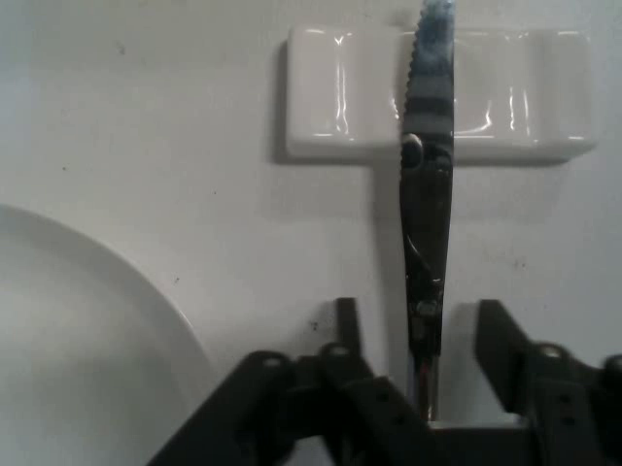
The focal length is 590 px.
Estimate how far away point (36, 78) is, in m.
0.209
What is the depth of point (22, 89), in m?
0.209
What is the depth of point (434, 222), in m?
0.204
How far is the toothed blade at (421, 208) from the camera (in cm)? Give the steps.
Physical size ≈ 1.7 cm
Edges: (400, 208), (450, 210)
Size in the image = √((450 − 400)² + (210 − 208)²) = 50 px
Depth = focal length × physical size / size in the image = 590 × 1.7 / 50 = 20.1 cm
